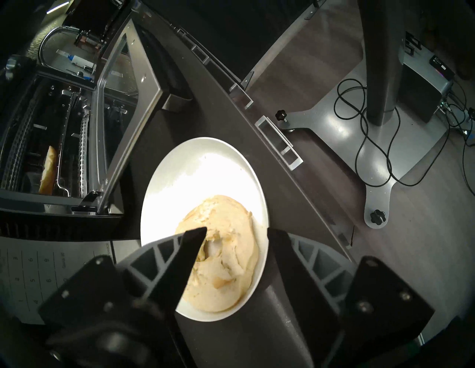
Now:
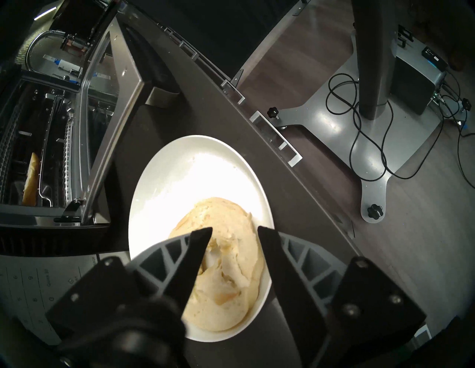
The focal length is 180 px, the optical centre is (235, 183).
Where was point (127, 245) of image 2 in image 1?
[138, 234]
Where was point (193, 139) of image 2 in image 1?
[203, 141]
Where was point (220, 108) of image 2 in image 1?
[228, 114]
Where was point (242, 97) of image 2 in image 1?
[250, 101]
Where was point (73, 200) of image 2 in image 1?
[91, 191]
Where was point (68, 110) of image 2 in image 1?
[84, 107]
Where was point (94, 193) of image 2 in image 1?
[111, 185]
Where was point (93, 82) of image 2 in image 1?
[108, 80]
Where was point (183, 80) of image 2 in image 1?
[195, 85]
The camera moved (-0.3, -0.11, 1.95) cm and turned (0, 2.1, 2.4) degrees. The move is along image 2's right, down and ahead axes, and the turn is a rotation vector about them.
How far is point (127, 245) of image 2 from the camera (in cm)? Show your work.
In image 1: (138, 234)
Lens distortion: too large to triangulate
Depth ≈ 23.9 cm
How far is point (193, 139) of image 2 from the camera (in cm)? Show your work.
In image 1: (203, 141)
Lens distortion: small
Corrected for the turn = (203, 141) rotated by (0, -2.1, -2.4) degrees = (194, 142)
Disparity in y = 142 - 139 = 3 px, too small to triangulate
Depth ≈ 17.2 cm
